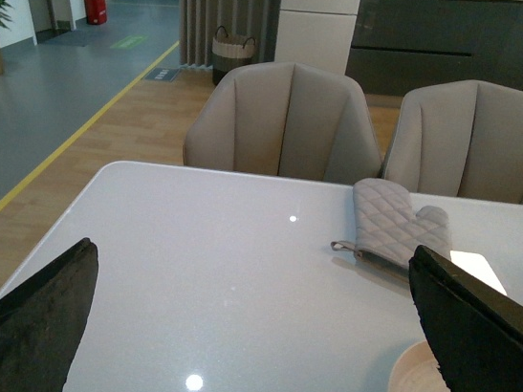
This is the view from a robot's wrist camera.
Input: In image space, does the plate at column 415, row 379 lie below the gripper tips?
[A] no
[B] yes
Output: [B] yes
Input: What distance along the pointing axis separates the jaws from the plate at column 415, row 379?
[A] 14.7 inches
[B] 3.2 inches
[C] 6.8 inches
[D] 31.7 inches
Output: [C] 6.8 inches
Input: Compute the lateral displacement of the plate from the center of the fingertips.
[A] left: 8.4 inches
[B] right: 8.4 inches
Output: [B] right: 8.4 inches
